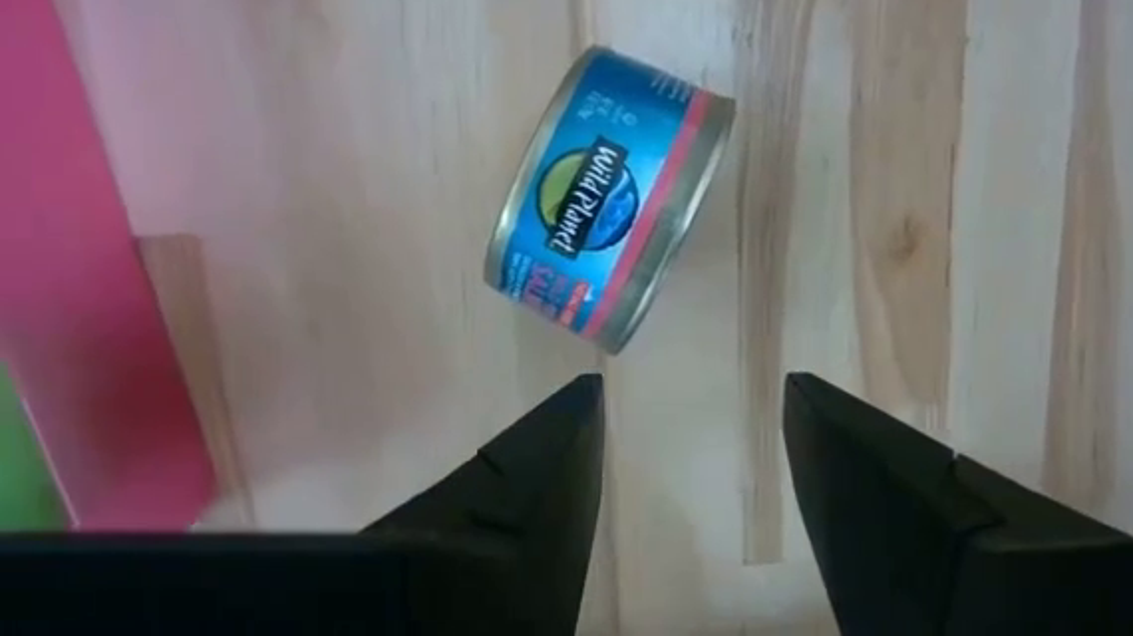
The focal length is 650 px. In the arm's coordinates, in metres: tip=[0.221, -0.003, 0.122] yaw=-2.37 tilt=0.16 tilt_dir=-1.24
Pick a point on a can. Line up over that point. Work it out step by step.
Can: pixel (625, 150)
Going straight down, the gripper lands at: (645, 260)
Gap right in the picture ≈ -0.009 m
Gap up in the picture ≈ 0.041 m
Picture right, in the arm's axes = (cos(yaw), sin(yaw)) = (cos(-2.37), sin(-2.37)) = (-0.717, -0.697)
Picture up, in the arm's axes = (-sin(yaw), cos(yaw)) = (0.697, -0.717)
Move = gap right × picture right + gap up × picture up = -0.009 × (-0.717, -0.697) + 0.041 × (0.697, -0.717) = (0.035, -0.023) m
Target = tip + move = (0.221, -0.003) + (0.035, -0.023) = (0.256, -0.026) m
Length of the move = √(0.035² + (-0.023)²) = 0.042 m
Lined up before the move (within 0.02 m)? 0.042 ≥ 0.02, so no
